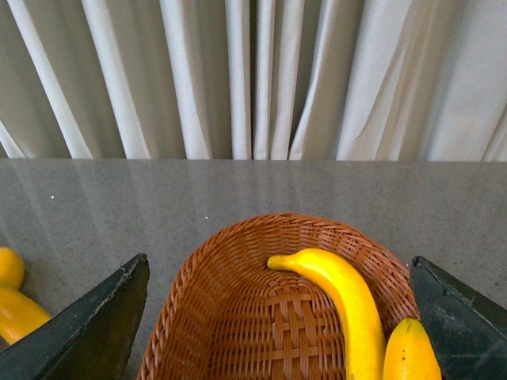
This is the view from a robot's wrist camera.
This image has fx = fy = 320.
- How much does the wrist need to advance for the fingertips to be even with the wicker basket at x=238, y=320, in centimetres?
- Approx. 15 cm
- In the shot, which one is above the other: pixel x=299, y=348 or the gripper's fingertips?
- The gripper's fingertips
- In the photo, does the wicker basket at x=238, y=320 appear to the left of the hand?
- Yes
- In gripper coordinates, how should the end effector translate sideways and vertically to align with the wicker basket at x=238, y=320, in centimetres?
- 2 cm left, 22 cm down
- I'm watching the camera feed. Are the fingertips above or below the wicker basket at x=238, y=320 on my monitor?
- Above
